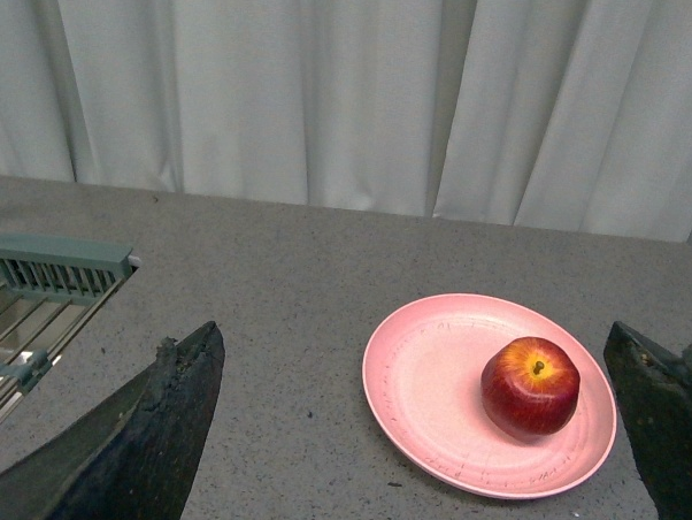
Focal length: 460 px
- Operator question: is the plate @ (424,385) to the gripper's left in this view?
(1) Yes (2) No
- 2
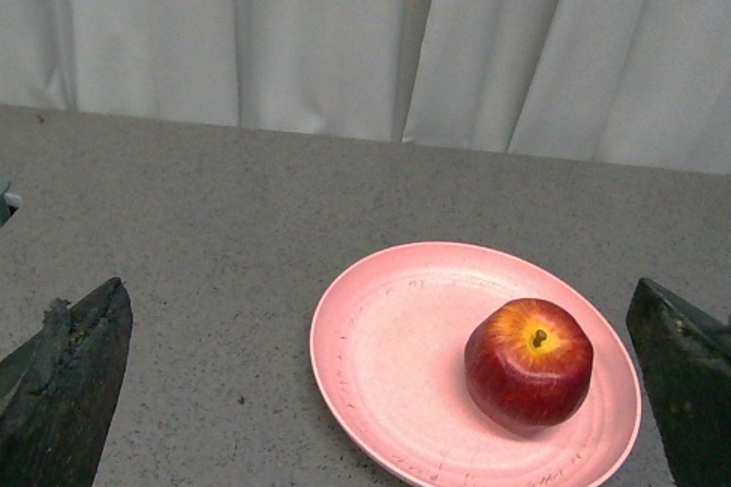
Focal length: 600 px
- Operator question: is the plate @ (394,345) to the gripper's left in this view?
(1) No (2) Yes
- 1
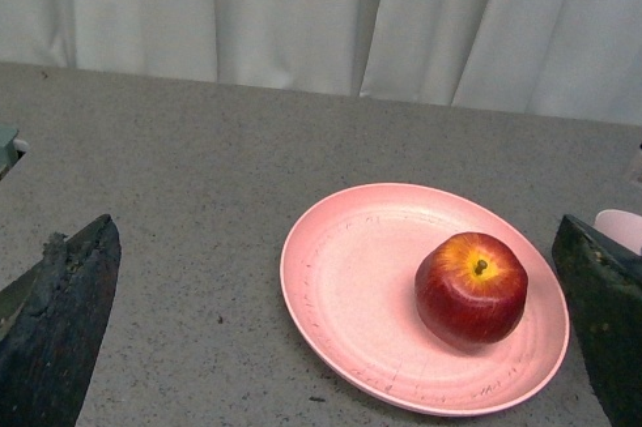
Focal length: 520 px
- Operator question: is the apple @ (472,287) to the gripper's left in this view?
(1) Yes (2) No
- 2
